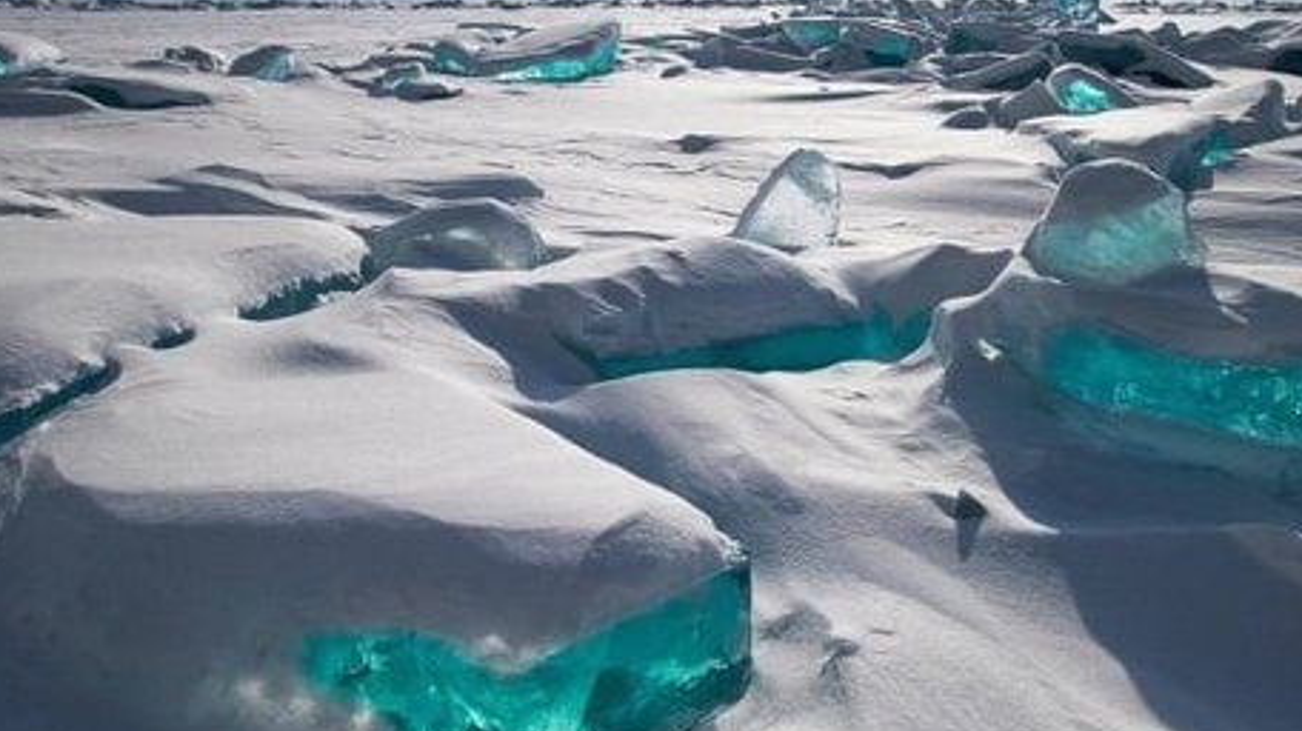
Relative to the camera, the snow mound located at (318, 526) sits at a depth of 1.6 metres.
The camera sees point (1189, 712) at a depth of 1.7 metres.
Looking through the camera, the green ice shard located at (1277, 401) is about 2.4 metres away.
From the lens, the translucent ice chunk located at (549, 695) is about 1.5 metres away.
